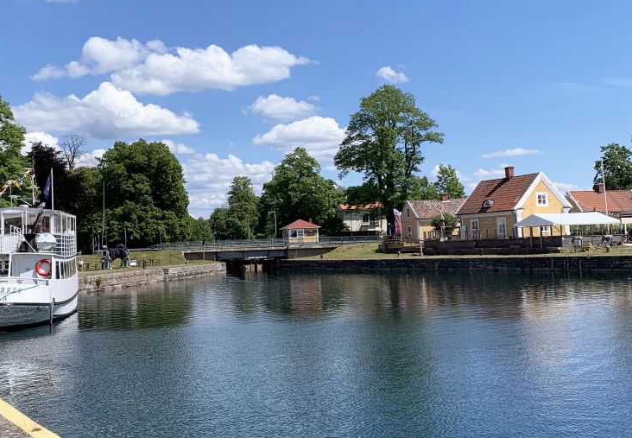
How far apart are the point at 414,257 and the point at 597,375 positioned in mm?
49502

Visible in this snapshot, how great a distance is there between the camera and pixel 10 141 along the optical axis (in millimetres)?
68116

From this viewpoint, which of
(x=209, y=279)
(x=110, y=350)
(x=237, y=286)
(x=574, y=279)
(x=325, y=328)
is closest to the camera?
(x=110, y=350)

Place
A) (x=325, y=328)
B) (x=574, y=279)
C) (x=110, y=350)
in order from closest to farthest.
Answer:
1. (x=110, y=350)
2. (x=325, y=328)
3. (x=574, y=279)

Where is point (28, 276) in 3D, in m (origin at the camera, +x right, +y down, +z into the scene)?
(-12.15, 2.45, 30.35)

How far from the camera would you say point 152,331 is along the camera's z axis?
31.1 m

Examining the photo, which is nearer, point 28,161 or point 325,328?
point 325,328

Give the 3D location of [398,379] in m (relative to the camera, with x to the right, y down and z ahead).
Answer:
(2.11, 4.15, 19.39)

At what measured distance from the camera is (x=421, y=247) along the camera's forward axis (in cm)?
7294

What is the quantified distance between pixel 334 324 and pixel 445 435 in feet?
59.1

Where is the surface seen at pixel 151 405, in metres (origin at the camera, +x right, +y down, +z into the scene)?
(-3.79, 4.28, 16.84)

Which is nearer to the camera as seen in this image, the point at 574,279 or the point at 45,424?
the point at 45,424

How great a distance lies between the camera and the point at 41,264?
100ft

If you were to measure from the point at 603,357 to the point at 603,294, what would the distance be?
20.0 meters

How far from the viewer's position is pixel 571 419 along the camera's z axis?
1510 cm

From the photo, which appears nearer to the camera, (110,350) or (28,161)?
(110,350)

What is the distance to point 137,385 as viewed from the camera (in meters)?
19.2

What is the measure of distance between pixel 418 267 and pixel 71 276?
37326mm

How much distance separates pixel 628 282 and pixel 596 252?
40.0 feet

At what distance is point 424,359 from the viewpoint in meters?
22.2

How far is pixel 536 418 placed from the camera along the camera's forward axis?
15179mm

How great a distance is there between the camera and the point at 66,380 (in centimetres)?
1986

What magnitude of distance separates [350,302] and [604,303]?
1331cm
